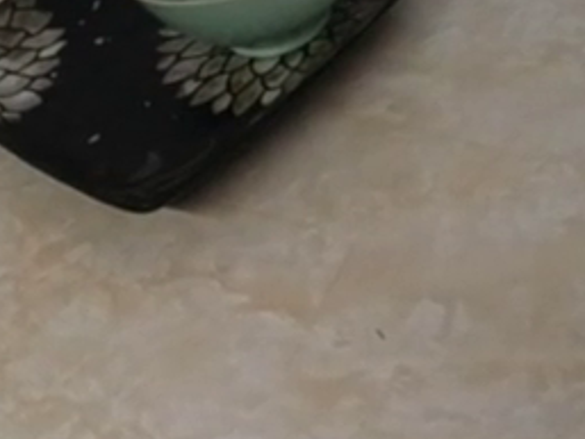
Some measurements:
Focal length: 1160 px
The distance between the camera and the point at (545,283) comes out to 42 cm.
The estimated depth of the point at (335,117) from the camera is 50 cm.
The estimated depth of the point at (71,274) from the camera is 48 cm.
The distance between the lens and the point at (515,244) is 43 cm.
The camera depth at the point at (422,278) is 43 cm.
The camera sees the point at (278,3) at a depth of 47 cm.
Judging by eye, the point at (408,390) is 40 cm from the camera.
